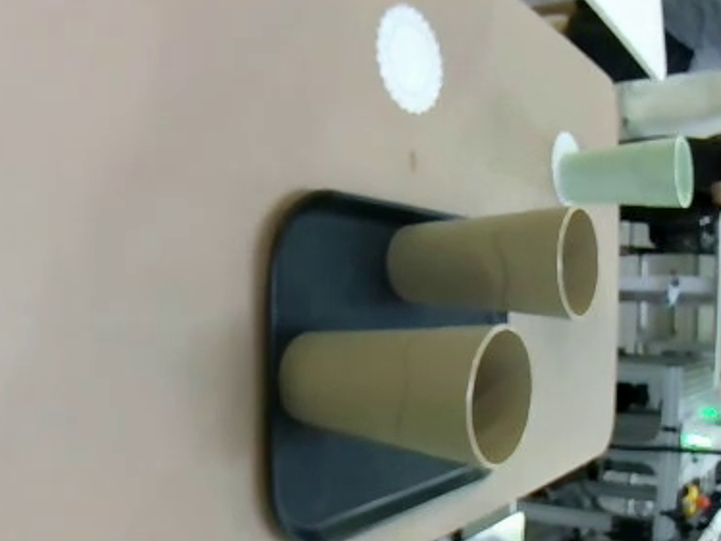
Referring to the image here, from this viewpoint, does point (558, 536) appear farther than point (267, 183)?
Yes

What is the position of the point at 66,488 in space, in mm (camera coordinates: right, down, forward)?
(-164, 115, 349)

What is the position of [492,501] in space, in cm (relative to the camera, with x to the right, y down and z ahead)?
(14.1, 25.0, 72.0)

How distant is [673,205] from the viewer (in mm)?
772

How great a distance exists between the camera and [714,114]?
3.323 metres

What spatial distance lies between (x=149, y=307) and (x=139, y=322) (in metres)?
0.011

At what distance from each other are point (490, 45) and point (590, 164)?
0.211m

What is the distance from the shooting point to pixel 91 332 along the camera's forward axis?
0.369 metres

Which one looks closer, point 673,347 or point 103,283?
point 103,283

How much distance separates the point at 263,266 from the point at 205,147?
0.091 meters

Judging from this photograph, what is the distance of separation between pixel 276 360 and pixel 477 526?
2.191 feet

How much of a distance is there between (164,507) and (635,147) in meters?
0.667

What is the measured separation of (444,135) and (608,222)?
18.59 inches

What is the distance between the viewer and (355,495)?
54.1 centimetres

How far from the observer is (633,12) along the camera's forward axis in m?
1.172

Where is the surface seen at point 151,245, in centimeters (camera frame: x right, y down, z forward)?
(-12.3, -1.6, 40.1)

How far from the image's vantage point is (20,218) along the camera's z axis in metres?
0.336

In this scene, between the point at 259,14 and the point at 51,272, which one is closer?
the point at 51,272

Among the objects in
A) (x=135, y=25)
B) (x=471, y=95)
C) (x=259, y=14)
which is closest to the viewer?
(x=135, y=25)

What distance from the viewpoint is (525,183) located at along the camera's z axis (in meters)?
0.787

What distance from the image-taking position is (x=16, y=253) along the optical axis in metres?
0.334

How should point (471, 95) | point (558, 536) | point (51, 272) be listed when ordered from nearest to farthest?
point (51, 272), point (471, 95), point (558, 536)

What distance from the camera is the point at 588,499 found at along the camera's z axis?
7.737ft
